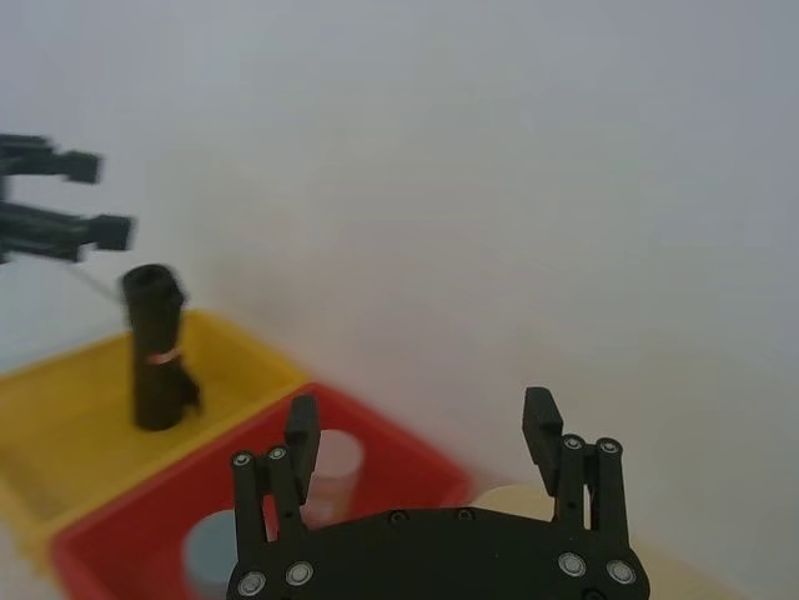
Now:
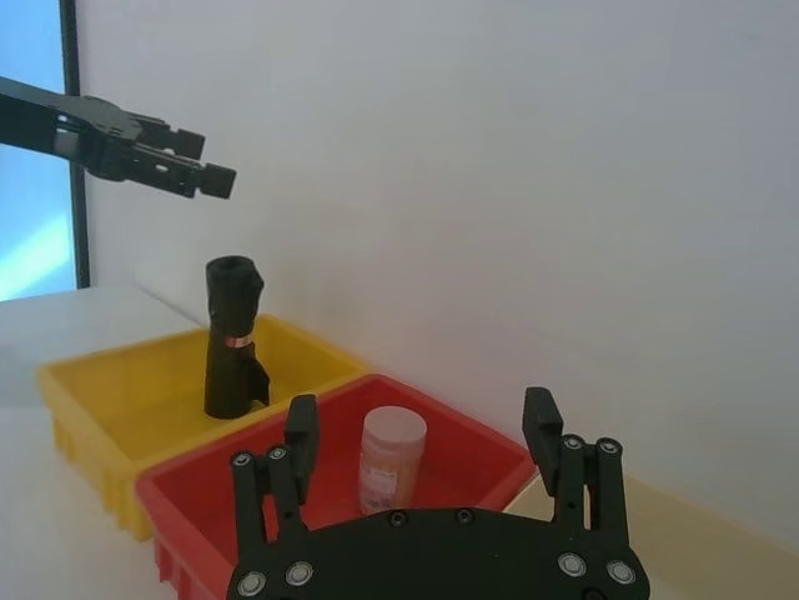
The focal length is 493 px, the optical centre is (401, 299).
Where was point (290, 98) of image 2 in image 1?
[209, 76]
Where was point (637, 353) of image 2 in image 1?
[572, 385]
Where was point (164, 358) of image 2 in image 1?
[83, 371]
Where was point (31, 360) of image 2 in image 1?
out of view
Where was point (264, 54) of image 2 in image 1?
[176, 19]
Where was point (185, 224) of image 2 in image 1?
[102, 203]
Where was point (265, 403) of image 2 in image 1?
[197, 414]
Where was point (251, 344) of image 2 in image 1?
[177, 356]
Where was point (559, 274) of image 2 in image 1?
[499, 301]
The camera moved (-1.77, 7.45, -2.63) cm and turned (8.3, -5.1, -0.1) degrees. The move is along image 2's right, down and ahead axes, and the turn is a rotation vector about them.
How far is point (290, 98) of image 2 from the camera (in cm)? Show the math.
Match in image 1: (209, 76)
Lens distortion: small
Without the rotation = (209, 76) rotated by (-8.3, 5.1, 0.1) degrees = (267, 162)
Shift in y = 162 - 98 = 64 px
Pixels from centre = 162 - 299 = -137 px
Depth = (focal length * move down - pixels from centre * move ahead) / shift = (493 * 7.45 - (-137) * (-2.63)) / 64 = (3672.85 - 360.31) / 64 = 3312.54 / 64 = 51.8 cm
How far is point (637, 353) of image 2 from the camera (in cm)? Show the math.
Match in image 1: (572, 385)
Lens distortion: small
Without the rotation = (572, 385) rotated by (-8.3, 5.1, 0.1) degrees = (630, 466)
Shift in y = 466 - 353 = 113 px
Pixels from centre = 466 - 299 = 167 px
Depth = (focal length * move down - pixels from centre * move ahead) / shift = (493 * 7.45 - 167 * (-2.63)) / 113 = (3672.85 - (-439.21)) / 113 = 4112.06 / 113 = 36.4 cm
